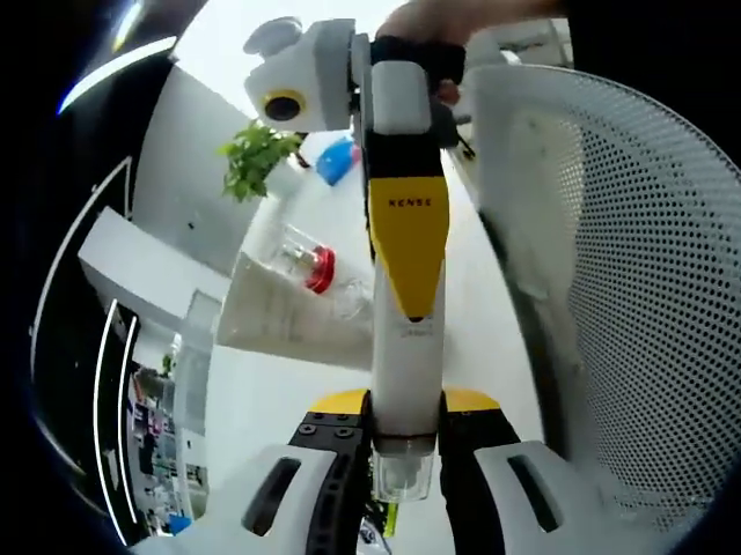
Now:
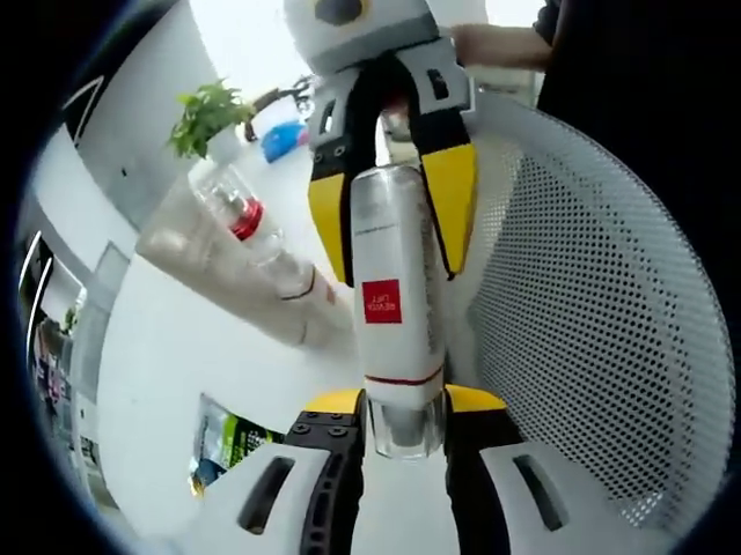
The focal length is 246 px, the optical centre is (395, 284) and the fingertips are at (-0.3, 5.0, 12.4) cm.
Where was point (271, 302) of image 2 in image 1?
[364, 346]
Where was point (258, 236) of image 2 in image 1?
[336, 286]
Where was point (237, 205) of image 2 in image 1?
[307, 260]
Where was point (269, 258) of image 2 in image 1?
[354, 311]
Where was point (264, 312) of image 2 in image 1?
[360, 356]
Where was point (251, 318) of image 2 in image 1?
[344, 364]
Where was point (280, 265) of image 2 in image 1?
[366, 314]
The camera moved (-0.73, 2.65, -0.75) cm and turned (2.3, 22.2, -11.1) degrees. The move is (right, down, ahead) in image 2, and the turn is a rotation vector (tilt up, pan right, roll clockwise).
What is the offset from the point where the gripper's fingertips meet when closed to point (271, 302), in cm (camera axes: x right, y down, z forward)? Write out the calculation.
Match in image 1: (364, 346)
Lens distortion: small
Corrected for the turn = (364, 346) rotated by (-2.3, -22.2, 11.1) degrees = (241, 348)
Shift in y = 348 - 302 = 46 px
Pixels from centre = 348 - 284 = 64 px
Depth = (focal length · move down - pixels from centre · move ahead) / shift = (246 · 2.65 - 64 · (-0.75)) / 46 = (651.9 - (-48)) / 46 = 699.9 / 46 = 15.2 cm
Right of the camera ≈ -8.4 cm
Down from the camera ≈ 1.2 cm
Offset = (right, down, depth) - fingertips = (-8.4, 1.2, 15.2) - (-0.3, 5.0, 12.4) = (-8.1, -3.8, 2.8) cm
Would the fingertips close on that exact spot? no
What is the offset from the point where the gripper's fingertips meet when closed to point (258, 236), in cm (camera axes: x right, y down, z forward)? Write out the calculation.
Match in image 1: (336, 286)
Lens distortion: too large to triangulate
Estimated depth ≈ 15.6 cm
Right of the camera ≈ -9.9 cm
Down from the camera ≈ -3.4 cm
Offset = (right, down, depth) - fingertips = (-9.9, -3.4, 15.6) - (-0.3, 5.0, 12.4) = (-9.6, -8.4, 3.2) cm
Would the fingertips close on that exact spot? no
